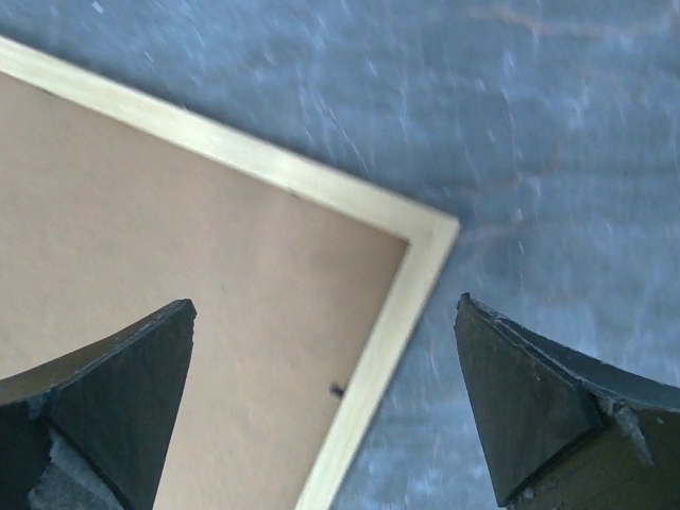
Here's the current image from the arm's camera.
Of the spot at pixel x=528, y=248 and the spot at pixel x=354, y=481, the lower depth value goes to the spot at pixel x=528, y=248.
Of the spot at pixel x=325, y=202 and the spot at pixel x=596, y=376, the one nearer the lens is the spot at pixel x=596, y=376.
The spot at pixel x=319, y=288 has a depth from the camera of 9 inches.
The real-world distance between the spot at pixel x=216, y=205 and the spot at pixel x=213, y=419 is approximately 5 inches.
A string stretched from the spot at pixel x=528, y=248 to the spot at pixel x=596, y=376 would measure 5 inches.
